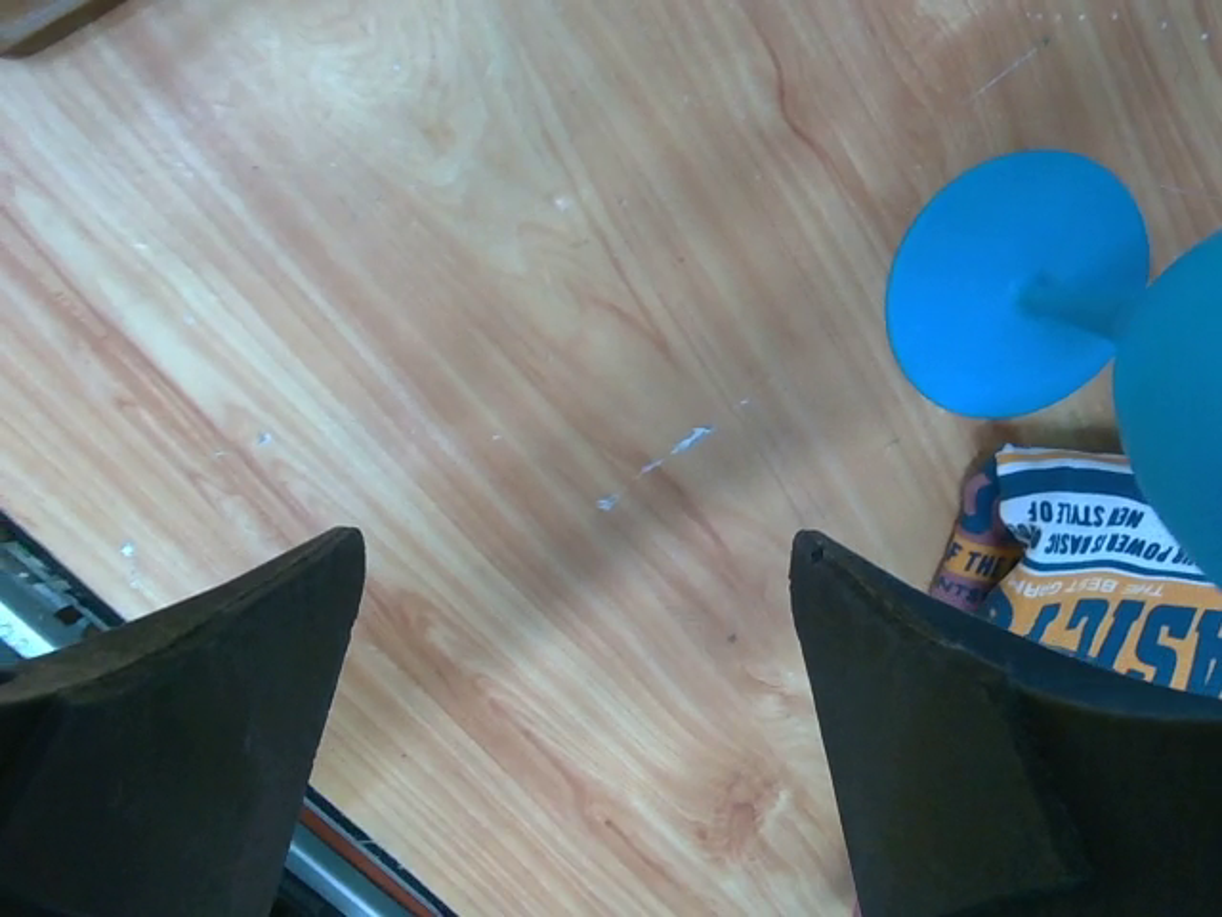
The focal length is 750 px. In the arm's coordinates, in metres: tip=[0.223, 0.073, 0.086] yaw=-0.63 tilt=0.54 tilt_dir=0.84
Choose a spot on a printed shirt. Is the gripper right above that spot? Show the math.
Printed shirt: pixel (1100, 587)
Where the gripper would land: (567, 438)
Gap right in the picture ~ 0.157 m
Gap up in the picture ~ -0.040 m
Picture right, in the arm's axes = (cos(yaw), sin(yaw)) = (cos(-0.63), sin(-0.63)) = (0.808, -0.589)
Picture up, in the arm's axes = (-sin(yaw), cos(yaw)) = (0.589, 0.808)
Move = gap right * picture right + gap up * picture up = 0.157 * (0.808, -0.589) + (-0.040) * (0.589, 0.808) = (0.103, -0.125) m
Target = tip + move = (0.223, 0.073) + (0.103, -0.125) = (0.326, -0.052) m
Length of the move = sqrt(0.103**2 + (-0.125)**2) = 0.162 m
Lined up (within 0.02 m)? 0.162 >= 0.02, so no
